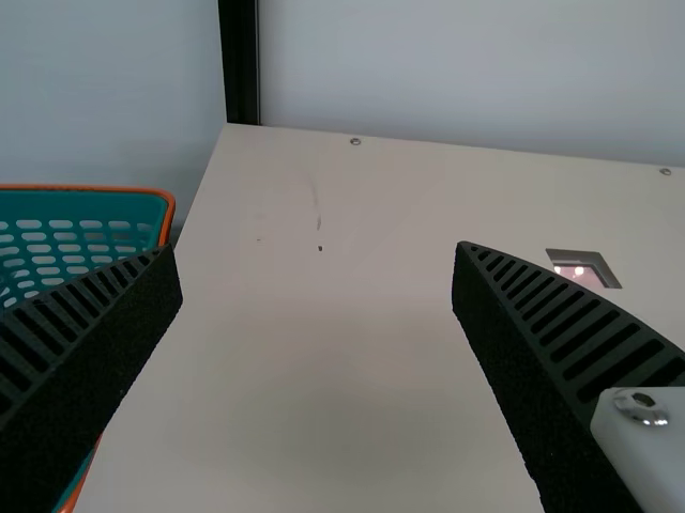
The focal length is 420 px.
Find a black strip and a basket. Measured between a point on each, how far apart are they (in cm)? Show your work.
Black strip: at (237, 72), depth: about 49.8 cm
Basket: at (60, 230), depth: about 50.6 cm
Gap across the image: about 28.9 cm
Depth gap = 50.6 - 49.8 = 0.8 cm
Straight-line distance = sqrt(gap across the image^2 + depth gap^2) = sqrt(28.9^2 + 0.8^2) = 28.9 cm
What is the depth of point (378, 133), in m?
0.60
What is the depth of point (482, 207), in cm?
46.6
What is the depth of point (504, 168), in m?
0.53
